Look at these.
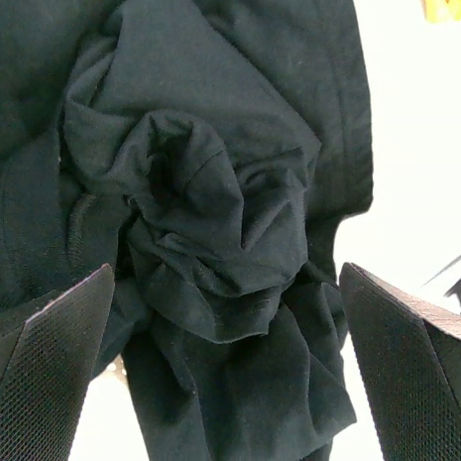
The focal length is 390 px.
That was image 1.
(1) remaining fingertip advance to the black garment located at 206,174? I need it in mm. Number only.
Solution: 59
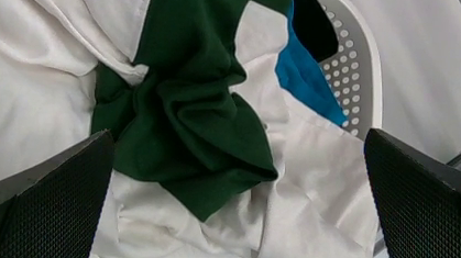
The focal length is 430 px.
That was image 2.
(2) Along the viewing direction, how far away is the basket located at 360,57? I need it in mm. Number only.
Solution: 417
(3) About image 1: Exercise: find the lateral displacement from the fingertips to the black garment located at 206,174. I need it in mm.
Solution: left 9
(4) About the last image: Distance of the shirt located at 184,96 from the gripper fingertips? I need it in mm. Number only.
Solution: 105
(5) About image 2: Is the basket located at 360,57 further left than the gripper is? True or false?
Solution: False
